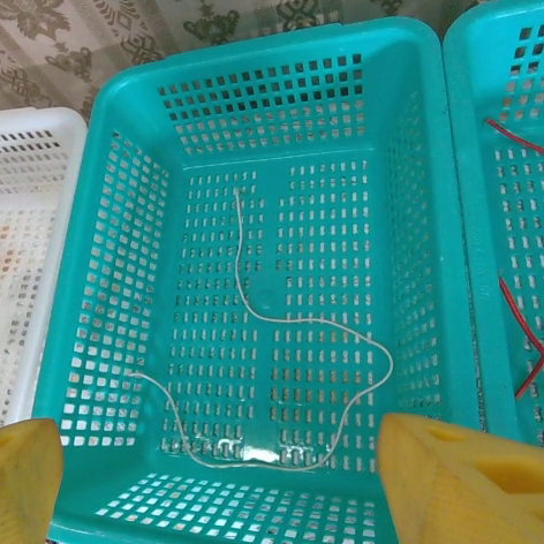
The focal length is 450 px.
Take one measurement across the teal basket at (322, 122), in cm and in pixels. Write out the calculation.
Real size ≈ 26.3 cm
Edges: (53, 311), (465, 273)
Apparent size = √((465 - 53)² + (311 - 273)²) = 414 px
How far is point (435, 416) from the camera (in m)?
0.245
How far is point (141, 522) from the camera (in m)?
0.267
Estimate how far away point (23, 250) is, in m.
0.482
